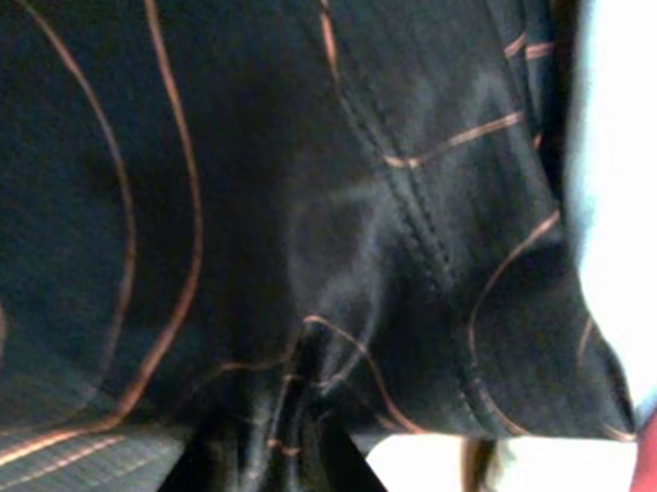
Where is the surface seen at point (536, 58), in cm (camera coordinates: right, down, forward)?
(2.7, -2.5, 7.3)

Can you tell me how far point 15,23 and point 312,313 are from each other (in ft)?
0.182

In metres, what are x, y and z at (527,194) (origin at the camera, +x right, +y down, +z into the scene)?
(0.028, -0.007, 0.078)

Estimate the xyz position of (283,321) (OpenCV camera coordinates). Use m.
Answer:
(-0.007, 0.012, 0.082)

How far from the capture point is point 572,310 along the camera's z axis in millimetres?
82

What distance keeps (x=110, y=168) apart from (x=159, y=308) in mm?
23

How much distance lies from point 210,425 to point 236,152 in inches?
1.78

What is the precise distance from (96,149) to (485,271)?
0.059 meters

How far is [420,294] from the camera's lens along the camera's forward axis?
0.085 m

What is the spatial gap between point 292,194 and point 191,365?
0.033 metres

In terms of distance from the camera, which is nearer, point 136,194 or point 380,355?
point 136,194

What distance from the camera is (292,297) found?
81mm

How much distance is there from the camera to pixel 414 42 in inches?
2.67

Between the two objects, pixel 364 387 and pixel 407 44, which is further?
pixel 364 387

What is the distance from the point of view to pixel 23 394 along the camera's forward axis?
7.5 cm

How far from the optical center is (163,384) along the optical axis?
83mm

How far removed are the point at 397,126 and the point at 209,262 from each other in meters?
0.033

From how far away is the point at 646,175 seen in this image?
0.080m

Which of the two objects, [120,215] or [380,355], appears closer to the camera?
[120,215]

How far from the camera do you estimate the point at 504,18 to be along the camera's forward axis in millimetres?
70

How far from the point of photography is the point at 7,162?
0.201 ft
